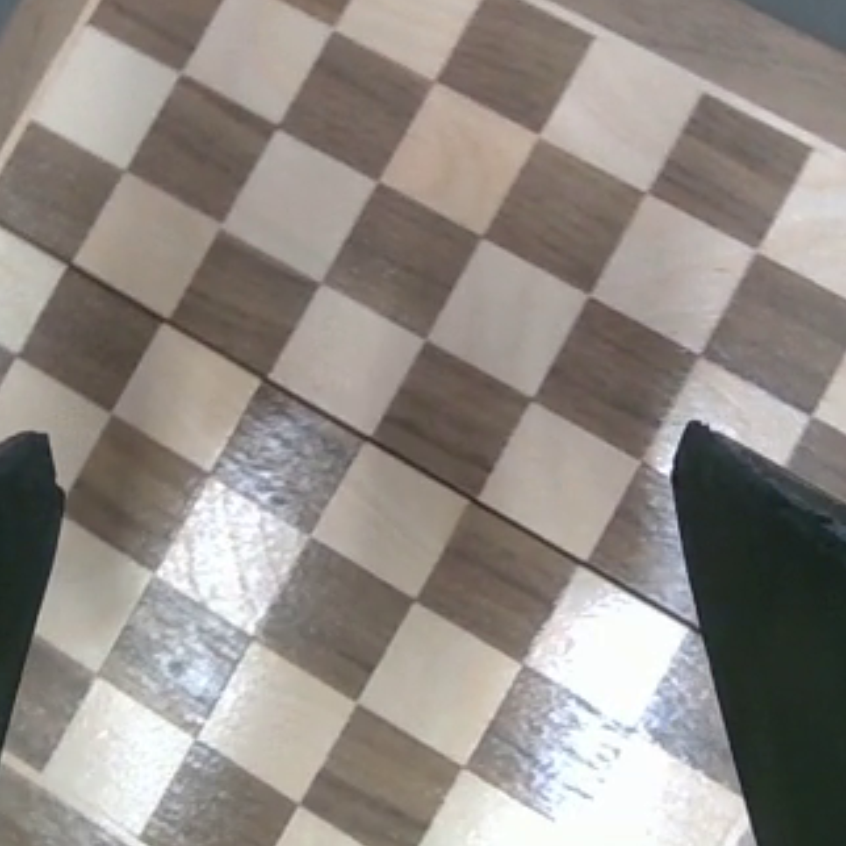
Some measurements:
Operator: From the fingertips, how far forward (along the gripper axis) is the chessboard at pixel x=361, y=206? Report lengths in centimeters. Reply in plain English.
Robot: The gripper's remaining advance to be level with the chessboard at pixel x=361, y=206 is 11.3 centimeters.
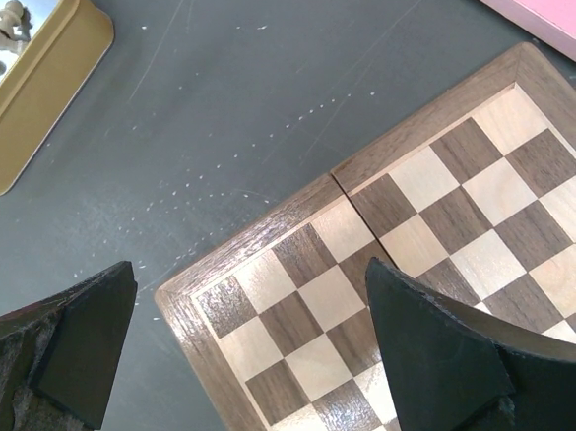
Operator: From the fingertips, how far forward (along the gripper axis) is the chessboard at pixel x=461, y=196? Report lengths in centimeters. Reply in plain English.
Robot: The gripper's remaining advance to be level with the chessboard at pixel x=461, y=196 is 7.6 centimeters.
